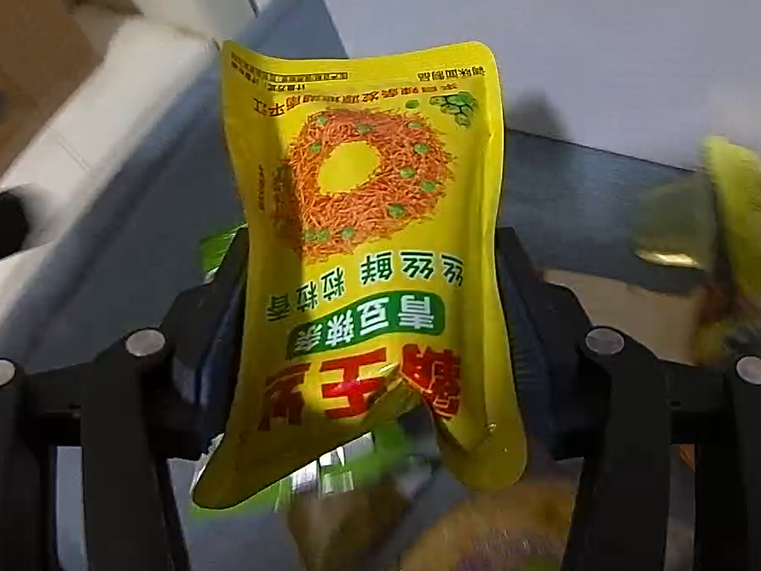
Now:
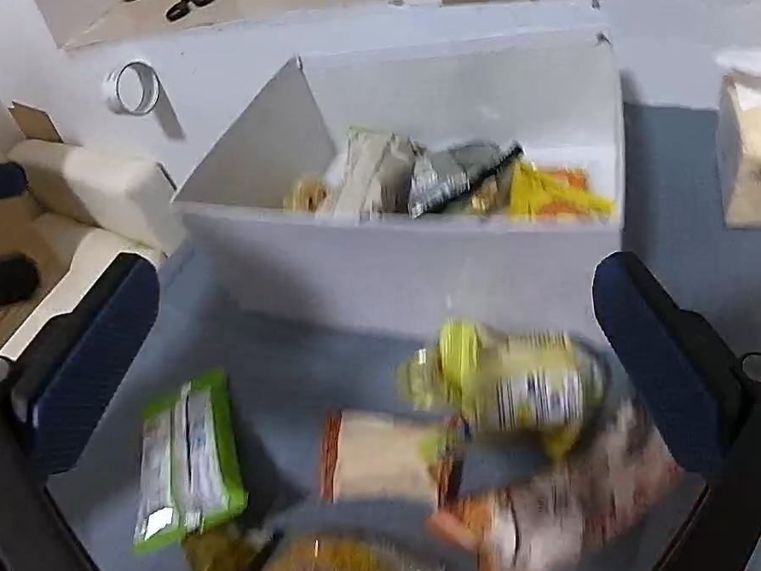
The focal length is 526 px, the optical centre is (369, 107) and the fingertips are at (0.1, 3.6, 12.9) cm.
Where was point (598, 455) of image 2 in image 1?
out of view
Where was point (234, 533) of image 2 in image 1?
[375, 481]
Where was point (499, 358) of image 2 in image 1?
out of view
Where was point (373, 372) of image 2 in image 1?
[578, 205]
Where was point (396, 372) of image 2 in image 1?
[619, 212]
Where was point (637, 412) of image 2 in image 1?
out of view
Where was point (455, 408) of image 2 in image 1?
[720, 273]
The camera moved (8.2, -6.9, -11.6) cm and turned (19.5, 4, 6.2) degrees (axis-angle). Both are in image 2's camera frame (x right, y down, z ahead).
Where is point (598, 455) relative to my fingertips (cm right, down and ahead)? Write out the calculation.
Same point in image 1: out of view, so can't triangulate
Depth by eye ≈ 18.0 cm
Right of the camera ≈ 10.2 cm
Down from the camera ≈ 15.5 cm
From the fingertips = (right, down, depth) - fingertips = (10.2, 15.5, 18.0) - (0.1, 3.6, 12.9) = (10.1, 11.9, 5.1) cm
Between the fingers? no
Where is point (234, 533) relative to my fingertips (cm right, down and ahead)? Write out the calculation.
Same point in image 1: (375, 481)
Lens distortion: too large to triangulate
Depth by eye ≈ 21.2 cm
Right of the camera ≈ -7.5 cm
Down from the camera ≈ 23.5 cm
From the fingertips = (right, down, depth) - fingertips = (-7.5, 23.5, 21.2) - (0.1, 3.6, 12.9) = (-7.6, 19.9, 8.3) cm
Between the fingers? no
